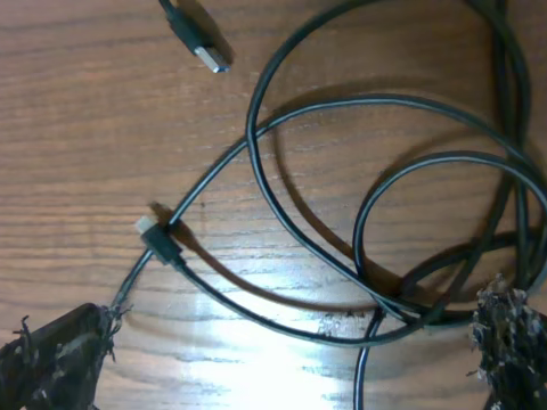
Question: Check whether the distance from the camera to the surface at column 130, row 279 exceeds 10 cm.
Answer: yep

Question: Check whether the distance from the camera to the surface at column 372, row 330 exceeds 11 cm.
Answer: yep

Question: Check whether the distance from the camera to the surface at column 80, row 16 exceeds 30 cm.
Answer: nope

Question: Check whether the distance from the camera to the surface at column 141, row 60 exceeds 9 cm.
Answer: yep

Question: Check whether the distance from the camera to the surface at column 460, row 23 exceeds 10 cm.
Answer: yep

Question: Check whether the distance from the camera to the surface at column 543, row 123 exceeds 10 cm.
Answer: yep

